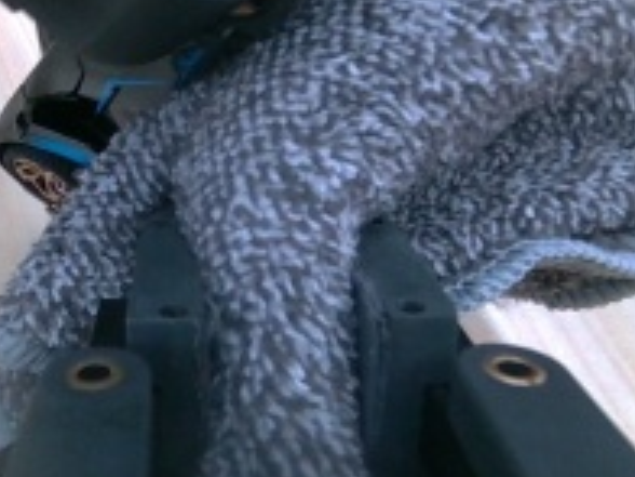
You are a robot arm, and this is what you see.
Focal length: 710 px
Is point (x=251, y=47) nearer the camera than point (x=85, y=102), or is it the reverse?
Point (x=251, y=47).
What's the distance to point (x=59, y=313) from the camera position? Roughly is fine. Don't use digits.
Eighty-six millimetres.
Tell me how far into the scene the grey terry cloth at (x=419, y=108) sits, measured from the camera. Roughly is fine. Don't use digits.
Eighty-seven millimetres.
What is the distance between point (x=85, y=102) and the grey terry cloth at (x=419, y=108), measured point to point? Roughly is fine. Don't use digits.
Sixty-nine millimetres.
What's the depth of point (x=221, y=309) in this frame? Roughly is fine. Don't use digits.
Seventy-eight millimetres.
